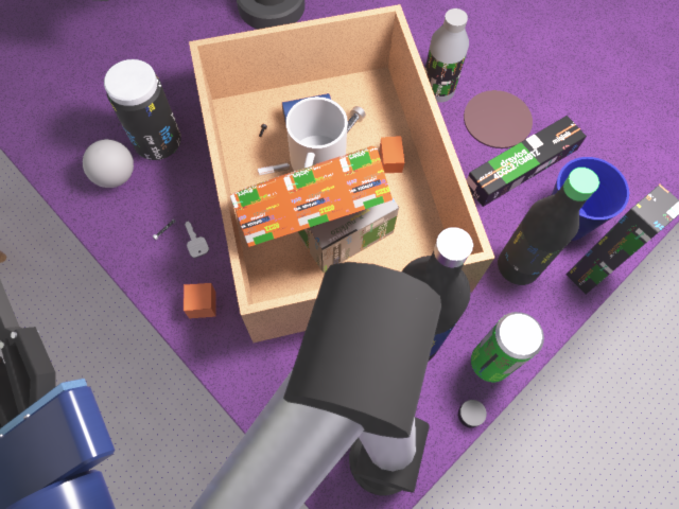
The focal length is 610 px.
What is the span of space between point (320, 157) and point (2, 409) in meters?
0.50

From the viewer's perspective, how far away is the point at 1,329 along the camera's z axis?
0.44m

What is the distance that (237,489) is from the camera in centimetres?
30.8

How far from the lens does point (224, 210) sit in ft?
2.39

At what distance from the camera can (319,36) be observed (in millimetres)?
866

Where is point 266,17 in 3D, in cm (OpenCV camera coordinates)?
(-11.5, -37.5, 96.1)

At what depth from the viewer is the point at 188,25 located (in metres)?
0.99

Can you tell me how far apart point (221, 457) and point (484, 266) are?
0.98 m

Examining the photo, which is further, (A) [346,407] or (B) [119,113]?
(B) [119,113]

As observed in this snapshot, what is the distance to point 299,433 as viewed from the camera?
0.29 m

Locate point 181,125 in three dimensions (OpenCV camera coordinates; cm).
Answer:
(-23.8, -19.5, 91.8)

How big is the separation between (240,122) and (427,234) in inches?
12.97

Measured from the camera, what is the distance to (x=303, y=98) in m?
0.90

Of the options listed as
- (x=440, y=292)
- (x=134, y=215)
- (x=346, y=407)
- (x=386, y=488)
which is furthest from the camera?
(x=134, y=215)

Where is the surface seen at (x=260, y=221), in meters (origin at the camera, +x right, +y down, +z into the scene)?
(-0.088, -0.037, 0.677)

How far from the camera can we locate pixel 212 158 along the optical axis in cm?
75.7

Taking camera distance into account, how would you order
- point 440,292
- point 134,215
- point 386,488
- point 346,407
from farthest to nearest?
point 134,215
point 386,488
point 440,292
point 346,407

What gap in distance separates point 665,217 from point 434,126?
0.974ft

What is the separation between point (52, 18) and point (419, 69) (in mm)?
621

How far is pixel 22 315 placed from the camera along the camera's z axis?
62.73 inches

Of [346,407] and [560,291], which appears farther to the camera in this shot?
[560,291]

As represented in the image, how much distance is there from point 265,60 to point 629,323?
1.23 metres

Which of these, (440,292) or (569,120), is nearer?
(440,292)
